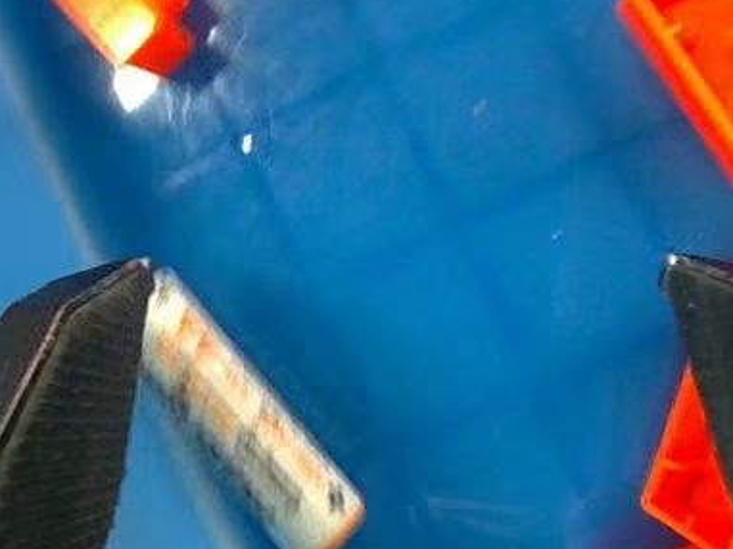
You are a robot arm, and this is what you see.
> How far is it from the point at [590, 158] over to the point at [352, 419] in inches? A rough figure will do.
Roughly 2 inches.
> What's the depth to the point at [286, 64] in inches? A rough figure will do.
Roughly 5 inches.
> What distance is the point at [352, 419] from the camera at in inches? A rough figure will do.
Roughly 5 inches.
